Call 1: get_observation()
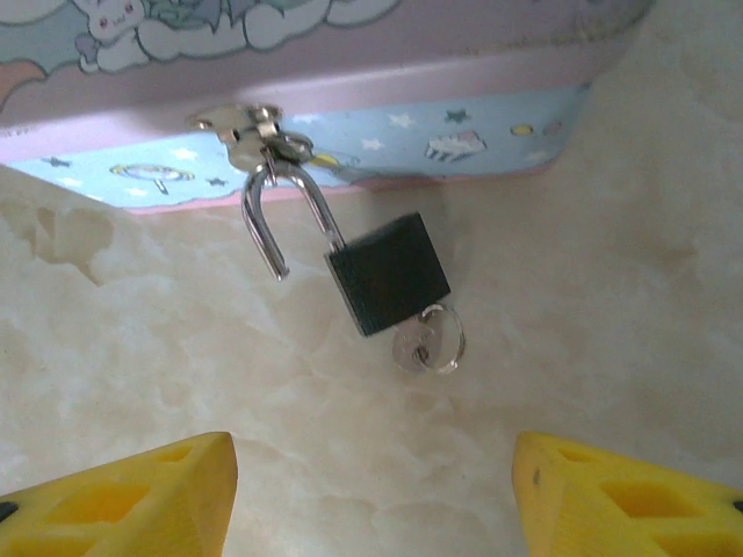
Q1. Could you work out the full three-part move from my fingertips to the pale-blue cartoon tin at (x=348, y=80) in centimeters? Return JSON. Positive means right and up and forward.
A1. {"right_cm": -0.5, "up_cm": 6.9, "forward_cm": 2.7}

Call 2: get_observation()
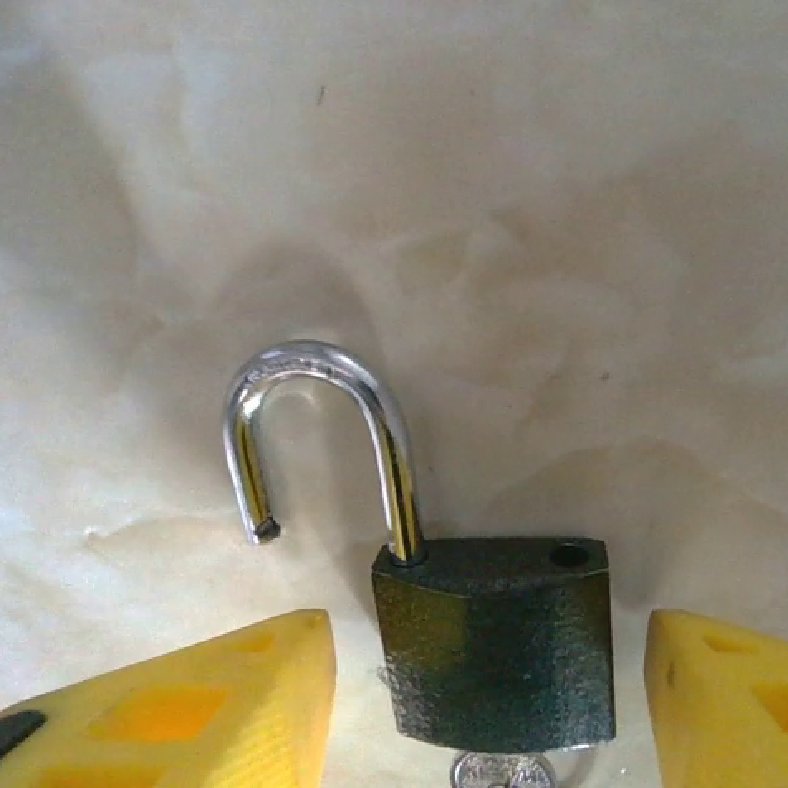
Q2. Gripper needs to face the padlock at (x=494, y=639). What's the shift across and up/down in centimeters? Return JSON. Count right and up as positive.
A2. {"right_cm": 0.0, "up_cm": 0.7}

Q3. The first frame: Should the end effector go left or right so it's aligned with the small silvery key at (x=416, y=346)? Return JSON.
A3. {"estimate": "right"}

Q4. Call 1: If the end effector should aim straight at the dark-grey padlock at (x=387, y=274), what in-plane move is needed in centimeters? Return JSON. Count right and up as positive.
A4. {"right_cm": 0.4, "up_cm": 1.5}

